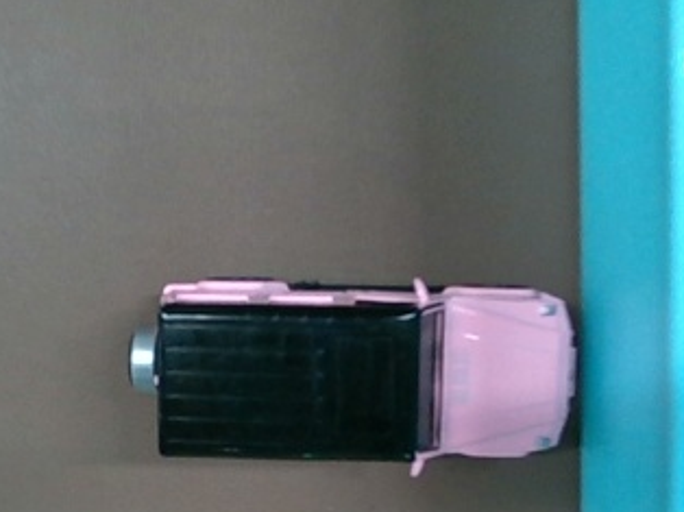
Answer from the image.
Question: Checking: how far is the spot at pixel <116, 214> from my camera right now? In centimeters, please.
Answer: 27.1 cm.

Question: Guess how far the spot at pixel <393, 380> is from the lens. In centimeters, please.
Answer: 22.5 cm.

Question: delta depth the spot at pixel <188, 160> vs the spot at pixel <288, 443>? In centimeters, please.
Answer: 4.6 cm.

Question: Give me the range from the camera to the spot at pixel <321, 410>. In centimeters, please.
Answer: 22.5 cm.

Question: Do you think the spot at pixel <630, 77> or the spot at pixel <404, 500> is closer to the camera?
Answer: The spot at pixel <630, 77>.

